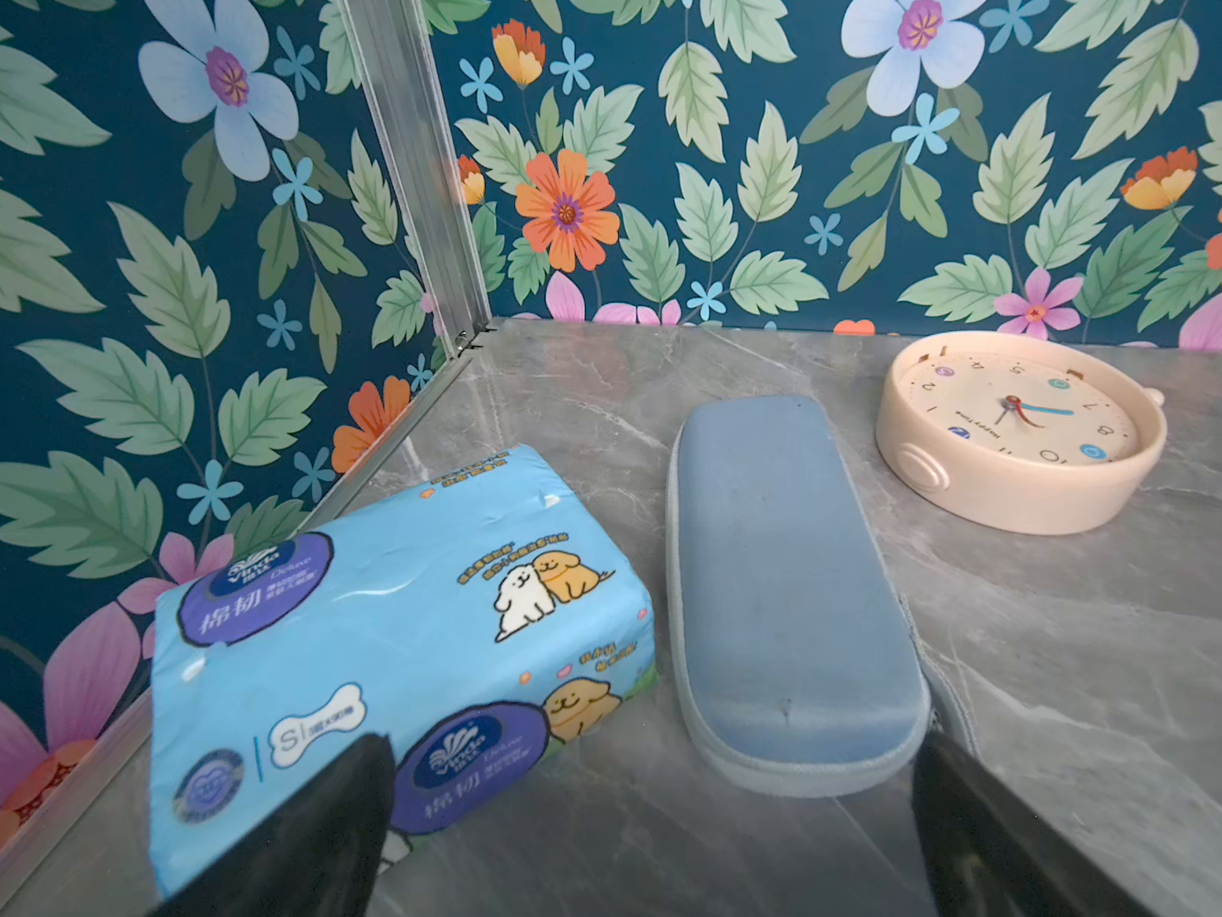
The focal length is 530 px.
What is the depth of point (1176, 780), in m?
0.171
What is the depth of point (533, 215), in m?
0.448
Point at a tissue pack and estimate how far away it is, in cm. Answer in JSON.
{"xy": [388, 607], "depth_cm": 17.0}
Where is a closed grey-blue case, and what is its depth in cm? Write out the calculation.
Location: (782, 589)
Edge pixels: (668, 629), (885, 569)
Apparent span = sqrt((885 - 668)**2 + (629 - 569)**2) = 225 px
True span ~ 8.3 cm
Depth = focal length * true span / apparent span = 530 * 8.3 / 225 = 19.6 cm
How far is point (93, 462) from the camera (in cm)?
23.7
